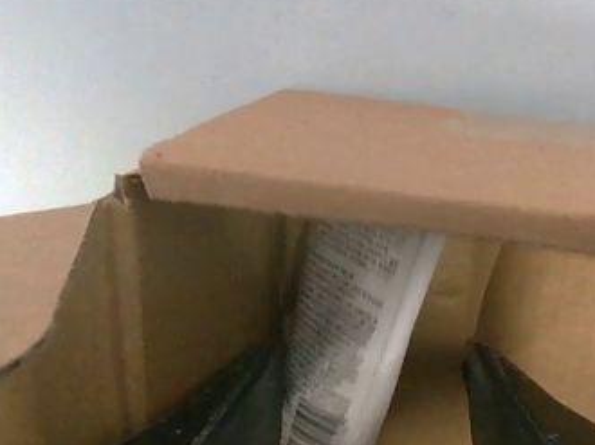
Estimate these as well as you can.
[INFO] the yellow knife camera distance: not visible
